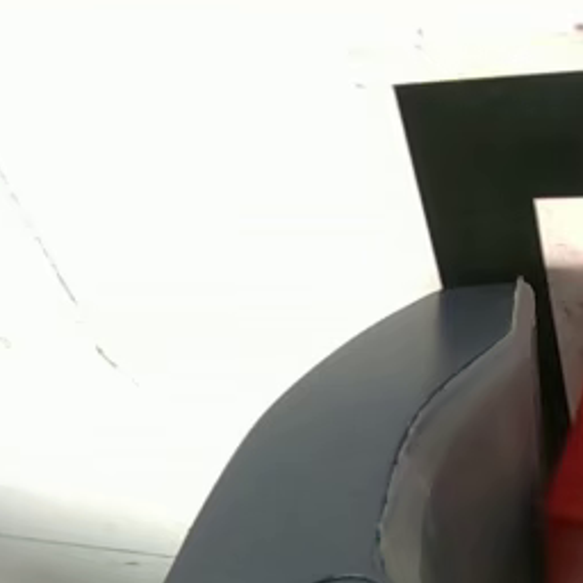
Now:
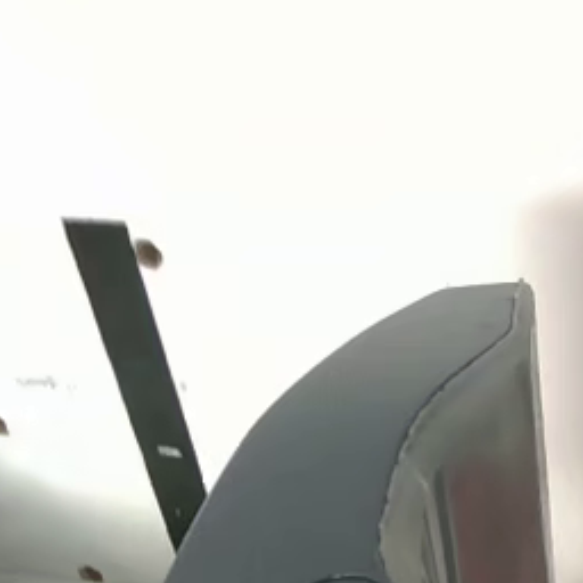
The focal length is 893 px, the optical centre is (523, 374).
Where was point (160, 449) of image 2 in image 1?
out of view
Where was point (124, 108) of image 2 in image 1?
out of view
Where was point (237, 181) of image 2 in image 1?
out of view
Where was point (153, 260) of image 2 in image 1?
out of view
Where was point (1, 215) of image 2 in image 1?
out of view
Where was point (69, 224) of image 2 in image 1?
out of view
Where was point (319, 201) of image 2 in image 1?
out of view
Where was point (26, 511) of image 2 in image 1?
out of view
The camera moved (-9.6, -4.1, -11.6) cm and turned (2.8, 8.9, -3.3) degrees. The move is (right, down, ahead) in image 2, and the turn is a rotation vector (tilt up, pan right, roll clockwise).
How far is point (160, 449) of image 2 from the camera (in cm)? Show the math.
Same point in image 1: out of view, so can't triangulate
Depth: about 29.0 cm
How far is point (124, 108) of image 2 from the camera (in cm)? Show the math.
Same point in image 1: out of view, so can't triangulate
Depth: about 22.5 cm
